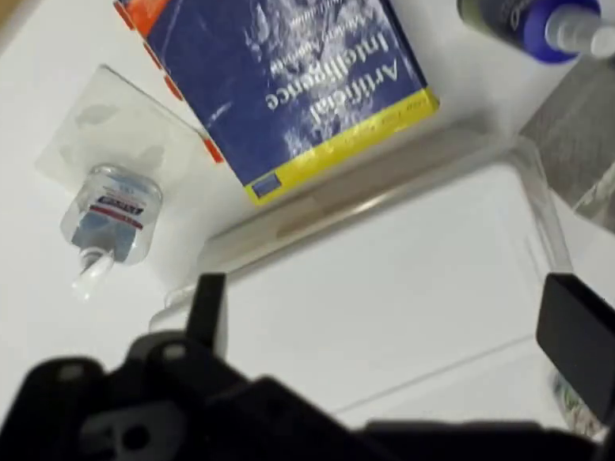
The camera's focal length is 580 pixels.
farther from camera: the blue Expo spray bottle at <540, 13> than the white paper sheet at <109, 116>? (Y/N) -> N
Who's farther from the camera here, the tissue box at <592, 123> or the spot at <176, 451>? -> the tissue box at <592, 123>
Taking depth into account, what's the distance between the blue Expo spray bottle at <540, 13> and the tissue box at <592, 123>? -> 164mm
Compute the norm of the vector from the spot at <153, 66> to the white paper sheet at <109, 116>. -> 63mm
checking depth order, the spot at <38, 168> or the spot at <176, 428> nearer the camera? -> the spot at <176, 428>
